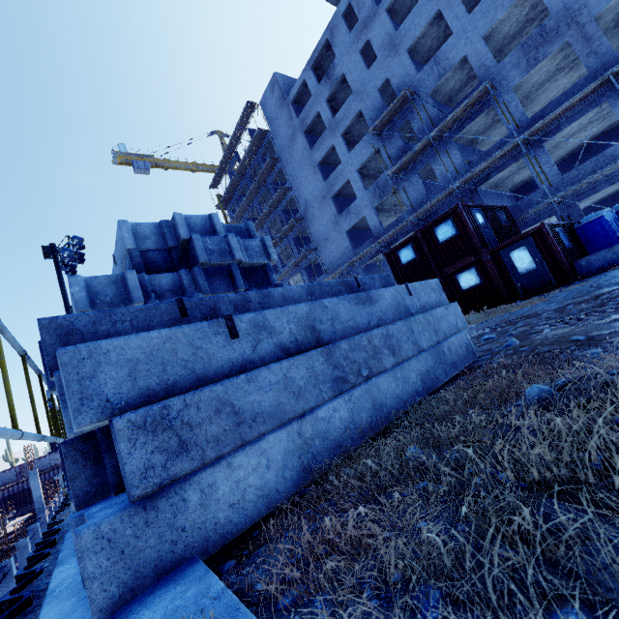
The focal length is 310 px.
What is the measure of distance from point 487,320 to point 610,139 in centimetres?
2312

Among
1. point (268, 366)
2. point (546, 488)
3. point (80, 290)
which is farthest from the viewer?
point (80, 290)

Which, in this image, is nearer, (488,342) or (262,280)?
(262,280)

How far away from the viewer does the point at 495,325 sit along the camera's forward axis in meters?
6.86

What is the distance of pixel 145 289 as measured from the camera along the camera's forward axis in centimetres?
341

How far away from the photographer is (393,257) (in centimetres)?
1789

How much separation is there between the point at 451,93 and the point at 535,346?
28.4 m

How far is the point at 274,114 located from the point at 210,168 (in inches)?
1420

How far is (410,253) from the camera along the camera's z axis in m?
17.0

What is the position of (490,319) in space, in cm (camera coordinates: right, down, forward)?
(541, 30, 923)

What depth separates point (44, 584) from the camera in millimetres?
2000

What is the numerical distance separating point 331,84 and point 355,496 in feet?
116

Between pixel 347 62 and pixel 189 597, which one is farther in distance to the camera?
pixel 347 62

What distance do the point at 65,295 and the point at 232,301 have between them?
17.7m

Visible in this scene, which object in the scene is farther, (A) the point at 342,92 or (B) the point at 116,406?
(A) the point at 342,92

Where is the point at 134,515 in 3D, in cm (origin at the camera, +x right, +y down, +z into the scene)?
(-76, 89, 134)

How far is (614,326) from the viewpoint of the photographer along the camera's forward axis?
303 centimetres

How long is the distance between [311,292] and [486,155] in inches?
894

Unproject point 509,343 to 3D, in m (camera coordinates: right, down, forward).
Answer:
(2.29, 0.39, 3.55)

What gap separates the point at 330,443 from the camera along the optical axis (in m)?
2.09

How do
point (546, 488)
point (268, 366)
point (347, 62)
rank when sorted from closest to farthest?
point (546, 488) → point (268, 366) → point (347, 62)

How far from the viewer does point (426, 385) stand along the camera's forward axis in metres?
3.01

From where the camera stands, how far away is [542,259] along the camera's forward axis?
492 inches
